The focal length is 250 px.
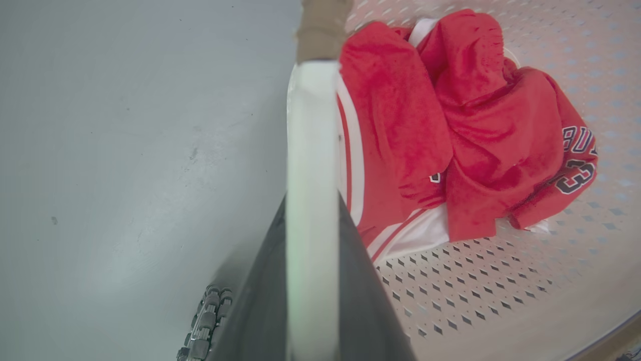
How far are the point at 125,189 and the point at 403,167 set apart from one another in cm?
23.3

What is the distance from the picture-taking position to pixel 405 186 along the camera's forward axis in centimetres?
21.6

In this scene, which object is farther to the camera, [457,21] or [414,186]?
[414,186]

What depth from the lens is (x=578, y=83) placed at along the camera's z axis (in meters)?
0.214

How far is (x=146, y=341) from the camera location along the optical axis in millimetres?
230

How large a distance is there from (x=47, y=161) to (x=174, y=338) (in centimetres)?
19.8

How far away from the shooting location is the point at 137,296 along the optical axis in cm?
22.1

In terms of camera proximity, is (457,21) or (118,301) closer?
(457,21)

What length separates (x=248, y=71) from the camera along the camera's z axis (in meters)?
0.208

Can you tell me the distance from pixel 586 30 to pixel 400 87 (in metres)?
0.162

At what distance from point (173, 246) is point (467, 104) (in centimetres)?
27.4

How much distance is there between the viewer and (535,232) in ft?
0.807

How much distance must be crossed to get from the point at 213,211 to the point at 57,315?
178 mm

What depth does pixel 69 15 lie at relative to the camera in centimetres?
19.2

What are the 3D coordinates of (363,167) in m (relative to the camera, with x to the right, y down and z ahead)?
(0.037, -0.004, 0.203)

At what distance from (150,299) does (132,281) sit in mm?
24

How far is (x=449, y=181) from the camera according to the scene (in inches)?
8.41

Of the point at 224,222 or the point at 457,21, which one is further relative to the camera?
the point at 224,222

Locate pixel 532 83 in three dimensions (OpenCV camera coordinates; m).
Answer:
(0.172, -0.072, 0.191)

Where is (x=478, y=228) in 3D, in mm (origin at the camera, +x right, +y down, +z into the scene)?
(160, 56, 242)

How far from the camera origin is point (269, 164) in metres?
0.228
